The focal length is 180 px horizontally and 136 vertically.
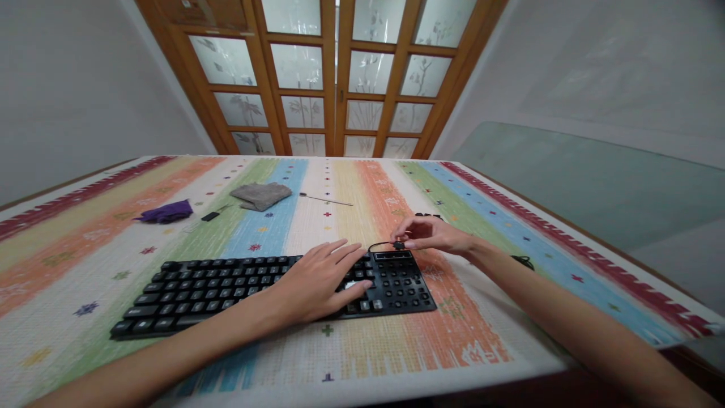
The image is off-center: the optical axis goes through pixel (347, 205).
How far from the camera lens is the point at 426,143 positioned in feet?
7.024

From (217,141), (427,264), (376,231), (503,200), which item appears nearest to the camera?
(427,264)

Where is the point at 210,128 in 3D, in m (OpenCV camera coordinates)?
(-1.428, -1.064, 1.840)

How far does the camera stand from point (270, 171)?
0.676 metres

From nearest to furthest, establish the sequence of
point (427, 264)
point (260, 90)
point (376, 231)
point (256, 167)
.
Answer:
point (427, 264) < point (376, 231) < point (256, 167) < point (260, 90)

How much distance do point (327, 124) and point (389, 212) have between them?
6.191ft

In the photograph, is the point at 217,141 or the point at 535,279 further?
the point at 217,141

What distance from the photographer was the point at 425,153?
2.279 meters

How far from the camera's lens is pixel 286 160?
0.780m

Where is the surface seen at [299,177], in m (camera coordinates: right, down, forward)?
(-0.170, -0.133, 0.638)

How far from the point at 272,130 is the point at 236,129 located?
372 mm

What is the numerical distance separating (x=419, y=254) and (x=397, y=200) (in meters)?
0.230

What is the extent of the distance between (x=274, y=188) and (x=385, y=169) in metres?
0.459

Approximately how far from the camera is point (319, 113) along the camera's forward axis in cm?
186.9

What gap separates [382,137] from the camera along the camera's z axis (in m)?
2.084

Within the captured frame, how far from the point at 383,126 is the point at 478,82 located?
2.889ft

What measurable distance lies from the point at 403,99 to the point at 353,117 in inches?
21.18

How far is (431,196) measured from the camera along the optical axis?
0.576 meters

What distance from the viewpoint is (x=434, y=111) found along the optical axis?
1.820 m

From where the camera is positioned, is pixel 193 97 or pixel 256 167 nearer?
pixel 256 167

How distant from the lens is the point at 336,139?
2.070 metres

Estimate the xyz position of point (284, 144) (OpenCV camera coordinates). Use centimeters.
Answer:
(-73.2, -94.3, 206.3)
